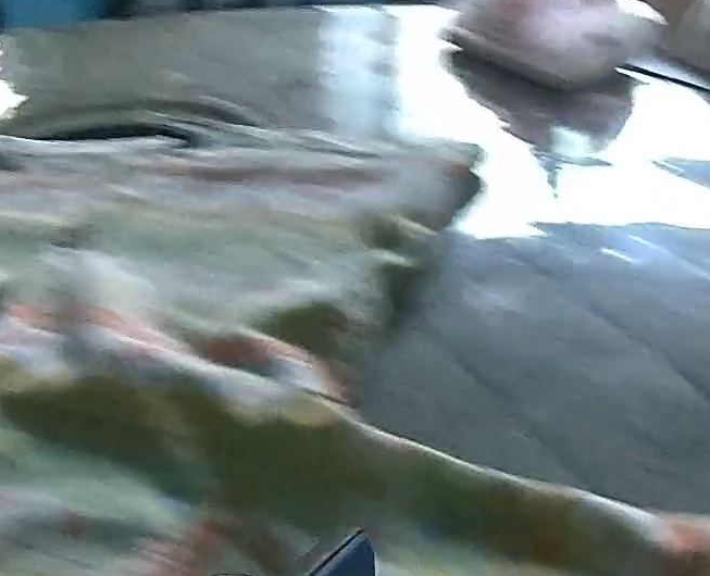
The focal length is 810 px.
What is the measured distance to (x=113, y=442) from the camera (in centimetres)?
23.3

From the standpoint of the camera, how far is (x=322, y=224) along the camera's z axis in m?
0.334

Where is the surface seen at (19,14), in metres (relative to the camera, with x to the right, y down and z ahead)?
(-0.706, -0.546, 1.473)

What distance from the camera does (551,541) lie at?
190 millimetres

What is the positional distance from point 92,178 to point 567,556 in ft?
1.058

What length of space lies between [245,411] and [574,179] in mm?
198

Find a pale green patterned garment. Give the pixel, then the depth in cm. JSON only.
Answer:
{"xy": [46, 379], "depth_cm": 25.8}

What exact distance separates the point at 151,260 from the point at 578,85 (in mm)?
262

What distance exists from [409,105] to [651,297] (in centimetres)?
20.8

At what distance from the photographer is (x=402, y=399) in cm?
25.0

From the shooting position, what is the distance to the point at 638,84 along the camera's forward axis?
446 millimetres

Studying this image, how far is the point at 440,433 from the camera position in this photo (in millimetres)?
236

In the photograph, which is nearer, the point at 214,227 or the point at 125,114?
the point at 214,227

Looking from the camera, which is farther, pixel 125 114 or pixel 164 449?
pixel 125 114

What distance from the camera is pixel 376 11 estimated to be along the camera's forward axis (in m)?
0.603

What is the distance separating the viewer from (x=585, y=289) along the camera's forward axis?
285 mm

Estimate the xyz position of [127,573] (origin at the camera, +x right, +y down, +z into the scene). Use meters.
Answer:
(-0.063, 0.072, 0.197)

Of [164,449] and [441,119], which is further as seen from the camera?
[441,119]
